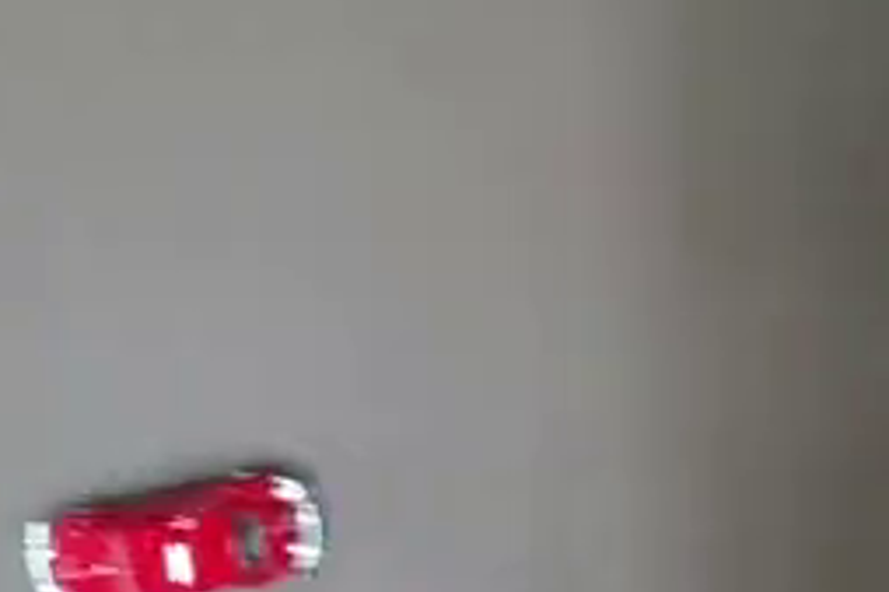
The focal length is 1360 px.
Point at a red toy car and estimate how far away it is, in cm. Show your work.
Location: (243, 530)
Edges: (33, 579), (319, 514)
Apparent span = √((319 − 33)² + (579 − 514)²) = 293 px
Physical span ≈ 12.2 cm
Distance from the camera = focal length × physical span / apparent span = 1360 × 12.2 / 293 = 56.6 cm
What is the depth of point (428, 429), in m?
0.564
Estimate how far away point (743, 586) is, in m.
0.574
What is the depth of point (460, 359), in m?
0.559
